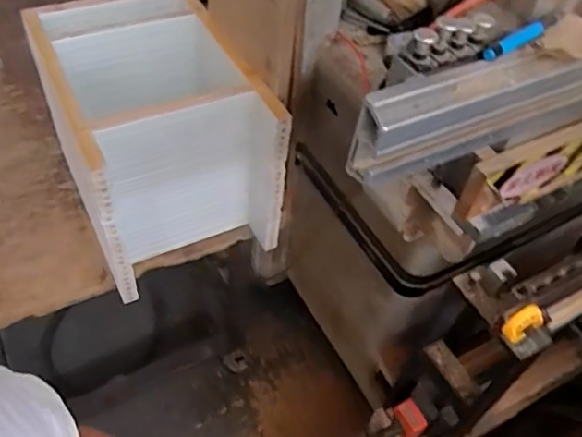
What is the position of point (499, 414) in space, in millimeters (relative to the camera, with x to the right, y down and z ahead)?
(402, 378, 1071)

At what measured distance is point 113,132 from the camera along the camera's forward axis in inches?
30.16

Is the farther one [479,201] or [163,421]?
[163,421]

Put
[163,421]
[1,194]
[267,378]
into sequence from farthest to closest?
1. [267,378]
2. [163,421]
3. [1,194]

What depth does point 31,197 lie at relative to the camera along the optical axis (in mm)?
1113

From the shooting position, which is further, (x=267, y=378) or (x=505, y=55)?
(x=267, y=378)

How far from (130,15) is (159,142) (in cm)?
31.7

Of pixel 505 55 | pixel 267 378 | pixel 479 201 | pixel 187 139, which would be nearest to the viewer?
pixel 505 55

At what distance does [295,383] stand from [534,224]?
770mm

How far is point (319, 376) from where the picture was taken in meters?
1.542

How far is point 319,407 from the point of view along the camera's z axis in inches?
59.10

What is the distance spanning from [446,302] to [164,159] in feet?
1.538

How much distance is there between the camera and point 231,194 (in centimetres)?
97.3

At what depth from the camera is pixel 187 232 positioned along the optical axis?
1.015m

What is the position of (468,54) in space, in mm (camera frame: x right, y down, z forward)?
(151, -140, 467)

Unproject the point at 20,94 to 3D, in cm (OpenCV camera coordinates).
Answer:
(-67.8, -31.1, 137.4)

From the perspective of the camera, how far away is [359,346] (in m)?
1.356

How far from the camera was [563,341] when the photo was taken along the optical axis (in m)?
1.063

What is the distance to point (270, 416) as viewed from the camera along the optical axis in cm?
152.4

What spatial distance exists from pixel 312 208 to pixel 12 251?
0.677 metres

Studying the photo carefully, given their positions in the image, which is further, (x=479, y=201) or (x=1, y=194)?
(x=1, y=194)

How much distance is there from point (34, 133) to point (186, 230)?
55.4 cm

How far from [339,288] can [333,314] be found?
7.6cm
